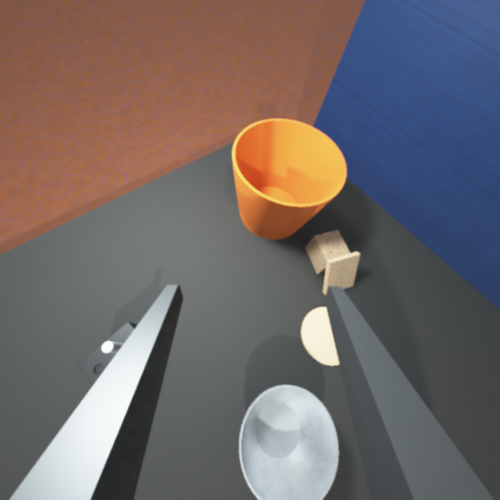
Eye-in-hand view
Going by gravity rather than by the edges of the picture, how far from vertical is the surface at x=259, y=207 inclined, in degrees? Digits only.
9
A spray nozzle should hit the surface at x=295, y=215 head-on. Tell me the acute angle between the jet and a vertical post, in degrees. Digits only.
82
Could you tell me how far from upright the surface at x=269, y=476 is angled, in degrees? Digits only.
31
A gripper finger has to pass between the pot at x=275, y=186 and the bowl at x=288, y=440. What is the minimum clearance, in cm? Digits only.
23
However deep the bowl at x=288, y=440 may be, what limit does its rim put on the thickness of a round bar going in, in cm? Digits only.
11
